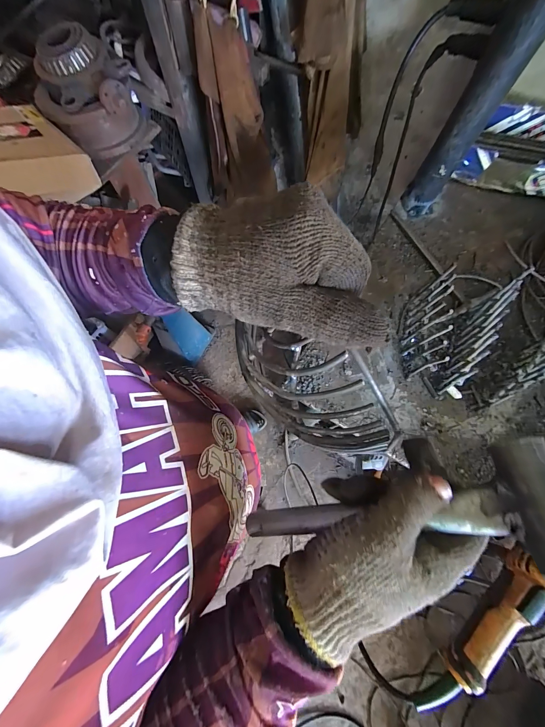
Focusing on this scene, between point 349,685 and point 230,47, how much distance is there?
1.809 meters

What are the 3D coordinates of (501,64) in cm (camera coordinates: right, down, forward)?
(26.1, -33.9, 33.4)

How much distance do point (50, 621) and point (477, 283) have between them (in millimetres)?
621

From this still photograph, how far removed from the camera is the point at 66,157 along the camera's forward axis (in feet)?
2.162

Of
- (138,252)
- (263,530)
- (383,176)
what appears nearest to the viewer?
(138,252)

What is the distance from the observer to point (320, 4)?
629 millimetres

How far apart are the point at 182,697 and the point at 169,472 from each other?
154mm

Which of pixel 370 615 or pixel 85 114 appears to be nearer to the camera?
pixel 370 615

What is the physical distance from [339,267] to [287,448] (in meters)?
1.158

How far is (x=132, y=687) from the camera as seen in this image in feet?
0.579

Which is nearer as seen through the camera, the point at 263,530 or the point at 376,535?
the point at 376,535

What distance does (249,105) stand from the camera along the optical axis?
0.704m

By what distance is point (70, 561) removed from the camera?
0.463ft

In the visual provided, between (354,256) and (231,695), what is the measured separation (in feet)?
0.977

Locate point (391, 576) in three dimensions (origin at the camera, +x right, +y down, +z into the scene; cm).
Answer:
(7.1, 12.6, 17.5)

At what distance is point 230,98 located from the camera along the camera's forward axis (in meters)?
0.676

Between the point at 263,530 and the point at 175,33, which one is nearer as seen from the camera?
the point at 263,530

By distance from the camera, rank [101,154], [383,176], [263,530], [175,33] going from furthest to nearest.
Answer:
1. [383,176]
2. [101,154]
3. [175,33]
4. [263,530]

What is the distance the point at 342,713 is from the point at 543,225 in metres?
1.479

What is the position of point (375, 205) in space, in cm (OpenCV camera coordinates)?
(40.4, -61.9, 114.9)

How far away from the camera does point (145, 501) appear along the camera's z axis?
0.217 metres

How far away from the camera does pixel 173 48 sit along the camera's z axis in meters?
0.645

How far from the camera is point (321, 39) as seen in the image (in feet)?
2.181
